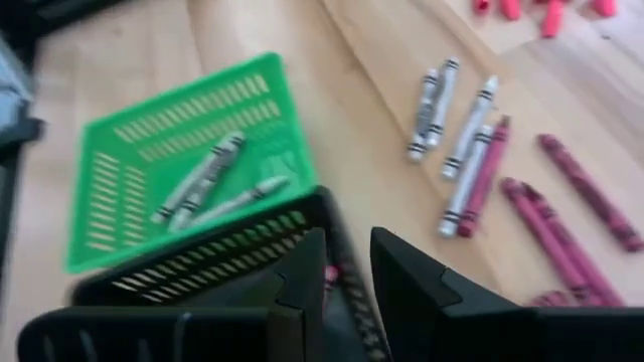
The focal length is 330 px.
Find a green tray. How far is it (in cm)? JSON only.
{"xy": [146, 144], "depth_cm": 25.5}
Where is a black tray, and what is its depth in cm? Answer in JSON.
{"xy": [195, 273], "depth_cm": 19.8}
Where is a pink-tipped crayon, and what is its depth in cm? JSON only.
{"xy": [468, 224], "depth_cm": 19.3}
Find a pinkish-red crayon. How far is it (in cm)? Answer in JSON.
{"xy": [620, 227], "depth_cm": 17.6}
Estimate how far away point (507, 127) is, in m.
0.218
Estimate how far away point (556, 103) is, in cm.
22.2
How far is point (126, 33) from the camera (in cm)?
37.8
